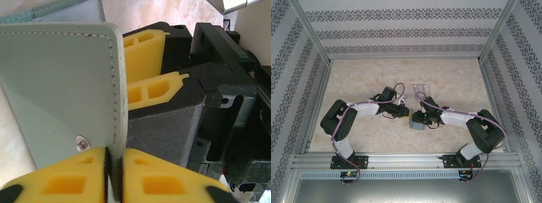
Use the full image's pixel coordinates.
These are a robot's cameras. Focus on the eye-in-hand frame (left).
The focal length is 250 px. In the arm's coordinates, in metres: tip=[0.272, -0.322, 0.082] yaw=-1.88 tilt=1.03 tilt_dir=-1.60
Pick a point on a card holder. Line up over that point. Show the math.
Card holder: pixel (54, 87)
Where the gripper would land: (59, 140)
Gap right in the picture: about -0.005 m
Gap up in the picture: about 0.026 m
Picture right, in the arm's axes = (cos(yaw), sin(yaw)) = (cos(-1.88), sin(-1.88)) = (-0.304, -0.953)
Picture up, in the arm's axes = (-sin(yaw), cos(yaw)) = (0.953, -0.304)
Move = gap right * picture right + gap up * picture up = -0.005 * (-0.304, -0.953) + 0.026 * (0.953, -0.304) = (0.026, -0.003) m
New position = tip + move = (0.272, -0.322) + (0.026, -0.003) = (0.298, -0.325) m
Length of the move = sqrt(0.026^2 + (-0.003)^2) = 0.026 m
Lined up before moving (within 0.02 m)? 0.026 >= 0.02, so no
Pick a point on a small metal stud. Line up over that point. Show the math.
Small metal stud: pixel (80, 140)
Where the gripper would land: (59, 140)
Gap right in the picture: about 0.001 m
Gap up in the picture: about 0.003 m
Picture right, in the arm's axes = (cos(yaw), sin(yaw)) = (cos(-1.88), sin(-1.88)) = (-0.304, -0.953)
Picture up, in the arm's axes = (-sin(yaw), cos(yaw)) = (0.953, -0.304)
Move = gap right * picture right + gap up * picture up = 0.001 * (-0.304, -0.953) + 0.003 * (0.953, -0.304) = (0.003, -0.002) m
New position = tip + move = (0.272, -0.322) + (0.003, -0.002) = (0.275, -0.324) m
Length of the move = sqrt(0.003^2 + (-0.002)^2) = 0.004 m
Lined up before moving (within 0.02 m)? 0.004 < 0.02, so yes
